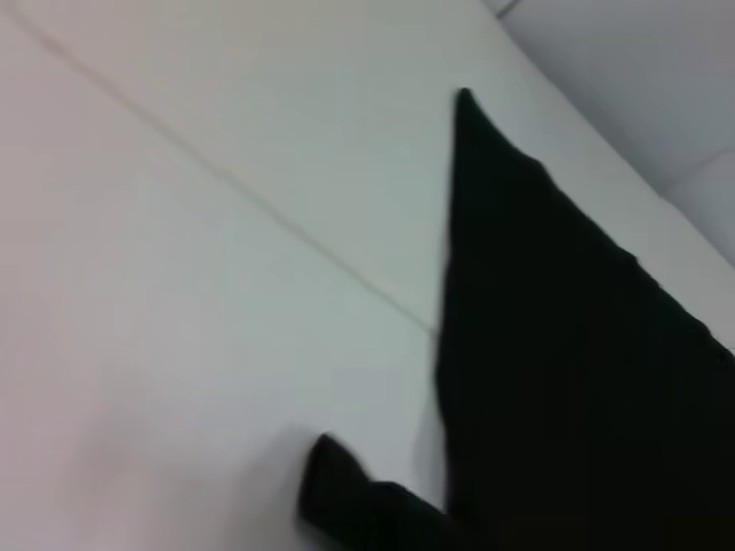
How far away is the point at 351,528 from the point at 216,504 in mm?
49

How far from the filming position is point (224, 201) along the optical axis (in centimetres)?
30.8

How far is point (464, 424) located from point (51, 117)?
0.227 meters

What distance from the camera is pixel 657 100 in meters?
0.884

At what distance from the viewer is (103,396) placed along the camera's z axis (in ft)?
0.719

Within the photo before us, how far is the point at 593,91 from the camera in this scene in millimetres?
888

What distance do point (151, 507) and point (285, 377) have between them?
0.081 metres

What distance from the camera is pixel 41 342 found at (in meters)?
0.214

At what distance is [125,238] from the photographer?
0.847 ft

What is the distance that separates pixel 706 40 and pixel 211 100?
2.338 feet

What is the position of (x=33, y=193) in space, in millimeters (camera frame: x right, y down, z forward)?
(-111, -29, 240)

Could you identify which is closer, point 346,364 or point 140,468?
point 140,468

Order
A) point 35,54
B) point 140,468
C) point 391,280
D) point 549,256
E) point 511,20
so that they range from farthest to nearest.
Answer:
point 511,20
point 549,256
point 391,280
point 35,54
point 140,468

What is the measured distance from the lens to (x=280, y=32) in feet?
1.413

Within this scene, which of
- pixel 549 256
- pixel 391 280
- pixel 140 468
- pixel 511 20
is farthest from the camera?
pixel 511 20

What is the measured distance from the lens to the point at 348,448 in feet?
0.922

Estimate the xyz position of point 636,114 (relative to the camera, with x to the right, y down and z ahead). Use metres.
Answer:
(0.352, -0.211, 0.899)

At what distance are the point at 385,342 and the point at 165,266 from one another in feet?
0.387

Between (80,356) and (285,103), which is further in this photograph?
(285,103)

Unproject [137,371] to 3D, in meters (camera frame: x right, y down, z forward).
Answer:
(-0.074, 0.030, 0.232)

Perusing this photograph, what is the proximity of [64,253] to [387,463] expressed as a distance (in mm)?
152

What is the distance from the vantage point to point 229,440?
0.244m

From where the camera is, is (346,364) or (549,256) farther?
(549,256)
